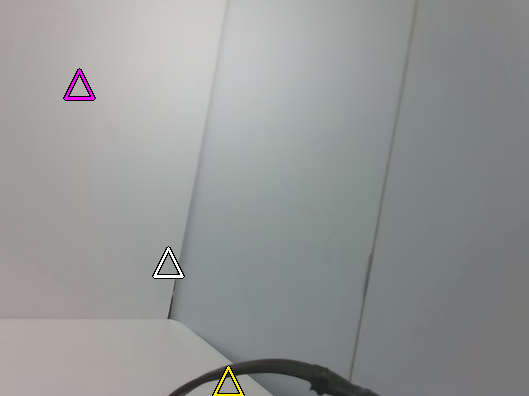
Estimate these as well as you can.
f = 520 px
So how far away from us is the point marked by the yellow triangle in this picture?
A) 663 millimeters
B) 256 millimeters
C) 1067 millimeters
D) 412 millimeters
A
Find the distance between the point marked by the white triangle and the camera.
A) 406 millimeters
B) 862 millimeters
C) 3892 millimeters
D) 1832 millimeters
B
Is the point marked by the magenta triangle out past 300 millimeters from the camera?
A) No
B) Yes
B
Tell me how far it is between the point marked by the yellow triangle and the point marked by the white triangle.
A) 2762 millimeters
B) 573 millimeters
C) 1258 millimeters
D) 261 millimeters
D
